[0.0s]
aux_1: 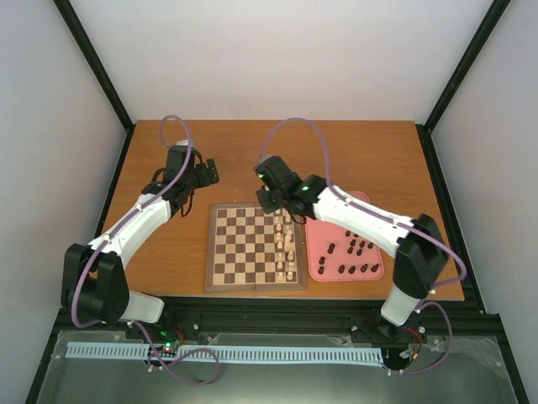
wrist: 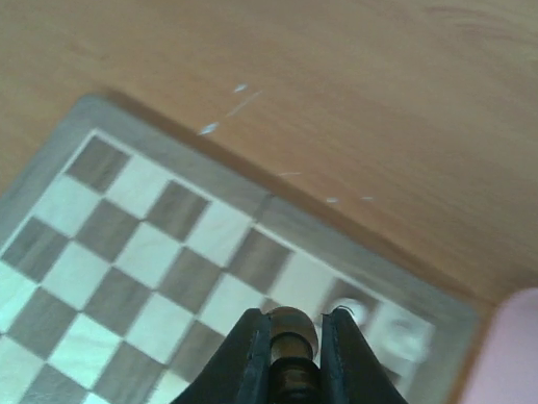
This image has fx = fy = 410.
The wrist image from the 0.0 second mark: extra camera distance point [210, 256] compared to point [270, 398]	17 cm
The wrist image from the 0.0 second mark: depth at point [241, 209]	25 cm
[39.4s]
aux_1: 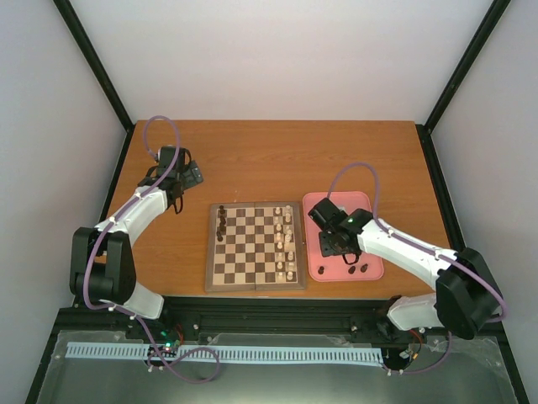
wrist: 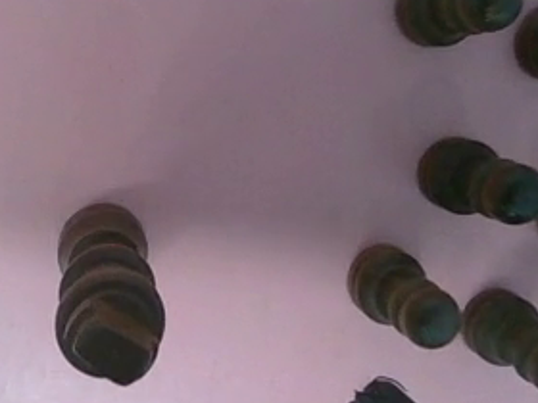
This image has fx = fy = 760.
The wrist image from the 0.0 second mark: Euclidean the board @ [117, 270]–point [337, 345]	20 cm
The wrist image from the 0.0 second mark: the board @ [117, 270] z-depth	25 cm
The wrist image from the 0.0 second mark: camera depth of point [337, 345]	7 cm
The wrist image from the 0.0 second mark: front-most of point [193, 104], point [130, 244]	Point [130, 244]
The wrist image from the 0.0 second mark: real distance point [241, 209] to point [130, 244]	7 cm
